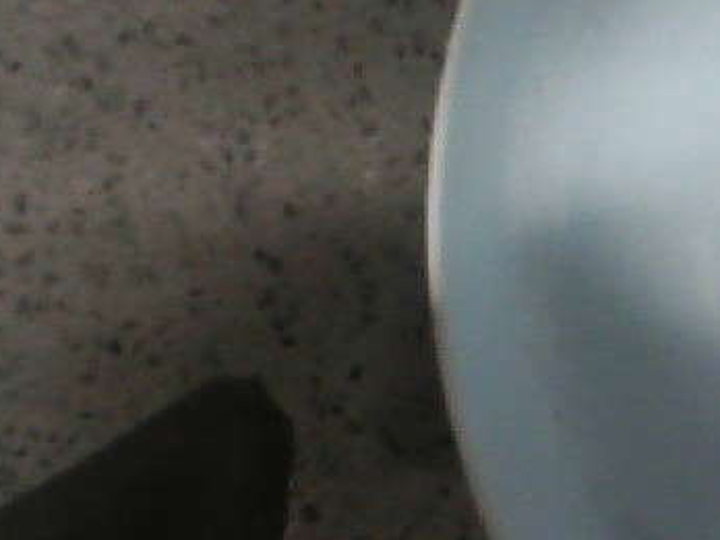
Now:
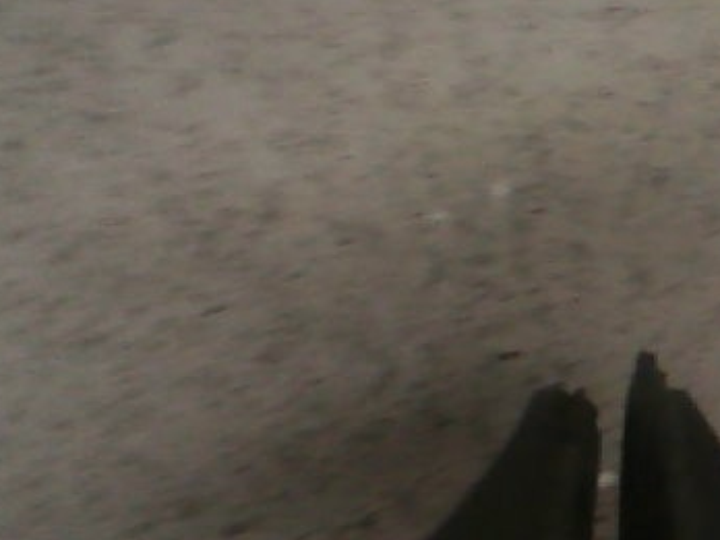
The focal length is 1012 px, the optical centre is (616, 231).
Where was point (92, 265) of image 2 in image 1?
out of view
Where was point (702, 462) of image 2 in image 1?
on the gripper
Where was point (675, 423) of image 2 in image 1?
on the gripper
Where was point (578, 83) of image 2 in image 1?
out of view
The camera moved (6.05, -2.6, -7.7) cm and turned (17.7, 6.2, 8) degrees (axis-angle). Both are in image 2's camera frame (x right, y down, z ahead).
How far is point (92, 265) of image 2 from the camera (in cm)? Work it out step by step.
In image 1: out of view, so can't triangulate
Depth by eye ≈ 22.4 cm
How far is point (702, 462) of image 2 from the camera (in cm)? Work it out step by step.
In image 1: it moves with the camera, so can't triangulate
Depth by eye ≈ 10.0 cm
